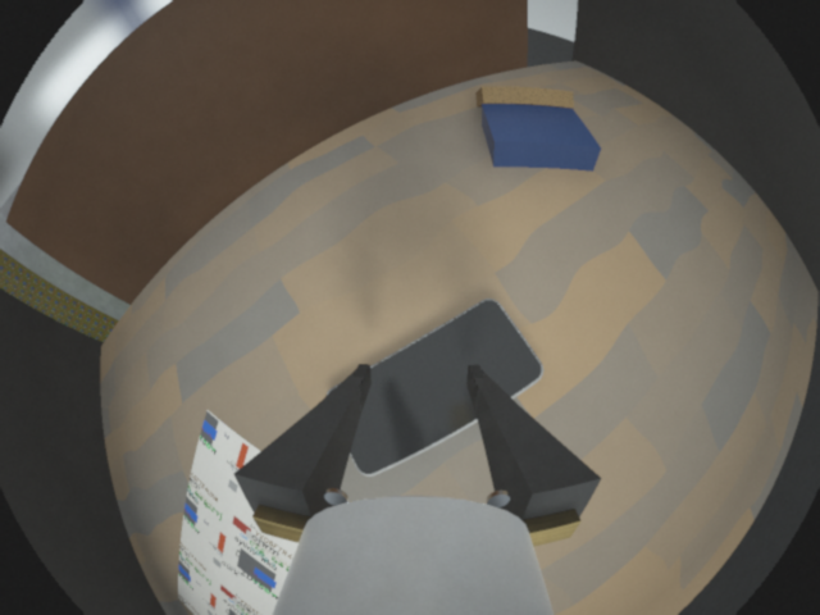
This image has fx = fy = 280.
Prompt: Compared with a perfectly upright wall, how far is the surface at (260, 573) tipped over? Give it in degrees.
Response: approx. 90 deg

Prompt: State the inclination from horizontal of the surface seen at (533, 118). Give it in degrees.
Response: approx. 0 deg

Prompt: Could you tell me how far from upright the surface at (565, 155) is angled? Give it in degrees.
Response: approx. 0 deg

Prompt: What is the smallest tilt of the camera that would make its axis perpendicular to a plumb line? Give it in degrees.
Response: approx. 65 deg

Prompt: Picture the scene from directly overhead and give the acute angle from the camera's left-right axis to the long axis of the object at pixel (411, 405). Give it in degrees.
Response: approx. 29 deg

